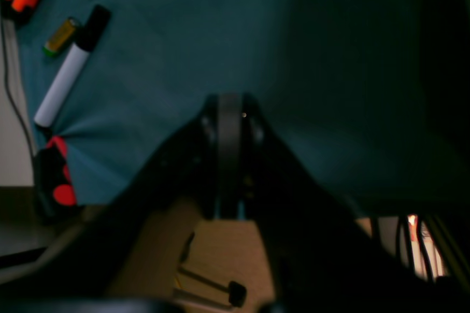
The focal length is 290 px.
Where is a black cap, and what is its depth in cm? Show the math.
Pixel: (88, 35)
Edges: (81, 48), (103, 7)
Apparent size = √((103 - 81)² + (48 - 7)²) = 47 px
True size ≈ 4.1 cm
Distance = focal length × true size / apparent size = 290 × 4.1 / 47 = 25.3 cm
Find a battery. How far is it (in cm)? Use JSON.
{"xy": [60, 38], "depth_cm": 27.7}
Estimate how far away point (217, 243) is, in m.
1.14
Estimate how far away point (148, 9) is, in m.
0.24
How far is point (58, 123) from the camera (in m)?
0.30
